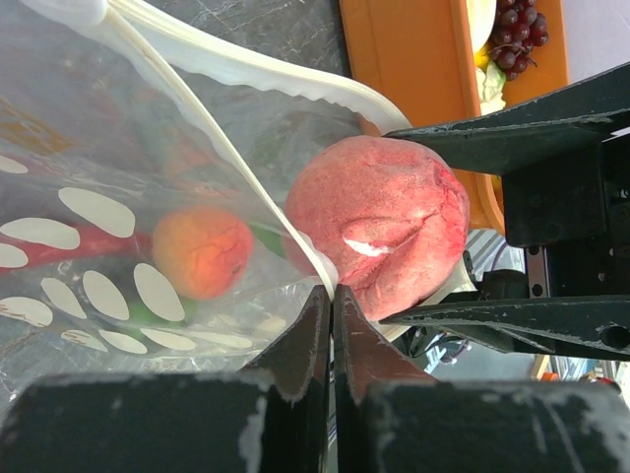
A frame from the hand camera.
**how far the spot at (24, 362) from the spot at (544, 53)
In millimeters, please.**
649 millimeters

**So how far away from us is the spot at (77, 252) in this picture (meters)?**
0.302 meters

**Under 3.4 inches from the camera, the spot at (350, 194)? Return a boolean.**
False

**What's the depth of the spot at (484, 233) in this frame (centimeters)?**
70.9 centimeters

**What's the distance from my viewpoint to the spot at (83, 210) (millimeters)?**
294 millimeters

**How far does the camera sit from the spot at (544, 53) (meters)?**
0.547 meters

